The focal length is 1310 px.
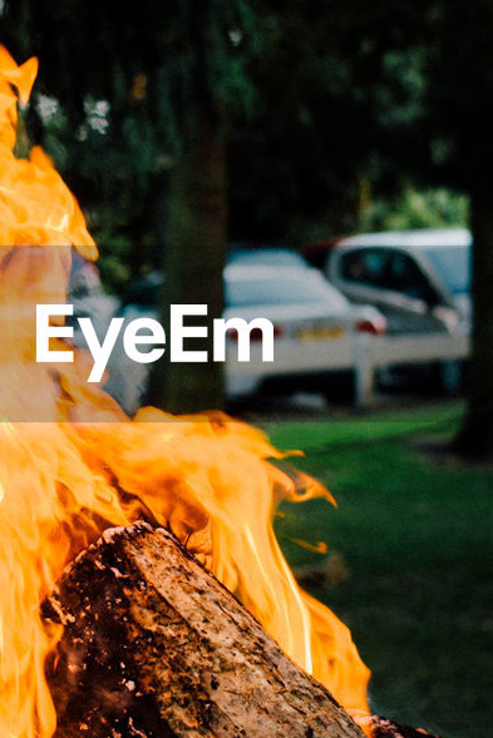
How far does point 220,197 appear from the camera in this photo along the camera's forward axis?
834 cm

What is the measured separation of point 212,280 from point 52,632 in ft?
20.6

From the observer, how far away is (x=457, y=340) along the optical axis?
14.6 m

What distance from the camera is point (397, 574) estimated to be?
7417mm

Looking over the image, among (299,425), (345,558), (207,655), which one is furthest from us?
(299,425)

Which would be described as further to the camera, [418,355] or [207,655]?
[418,355]

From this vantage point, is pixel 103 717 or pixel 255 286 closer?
pixel 103 717

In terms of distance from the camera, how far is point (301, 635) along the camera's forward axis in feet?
9.14

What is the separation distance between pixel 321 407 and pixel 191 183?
6.20 meters

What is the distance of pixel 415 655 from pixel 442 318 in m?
9.53

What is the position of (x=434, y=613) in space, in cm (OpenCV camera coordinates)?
(92, 120, 661)

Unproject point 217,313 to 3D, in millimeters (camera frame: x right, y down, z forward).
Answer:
(-190, -360, 8554)

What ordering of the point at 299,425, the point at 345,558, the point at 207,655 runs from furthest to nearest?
the point at 299,425 → the point at 345,558 → the point at 207,655

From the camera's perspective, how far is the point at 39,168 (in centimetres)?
287

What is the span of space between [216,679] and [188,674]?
4 centimetres

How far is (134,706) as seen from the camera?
2039 mm

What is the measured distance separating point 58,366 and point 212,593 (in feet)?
2.19

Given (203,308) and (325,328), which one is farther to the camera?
(325,328)

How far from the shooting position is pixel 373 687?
539 centimetres

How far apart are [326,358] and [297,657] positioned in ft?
36.5

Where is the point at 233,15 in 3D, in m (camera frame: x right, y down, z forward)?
(-0.05, -1.49, 5.50)

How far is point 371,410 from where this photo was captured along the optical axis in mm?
13995

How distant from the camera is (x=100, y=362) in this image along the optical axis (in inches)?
178
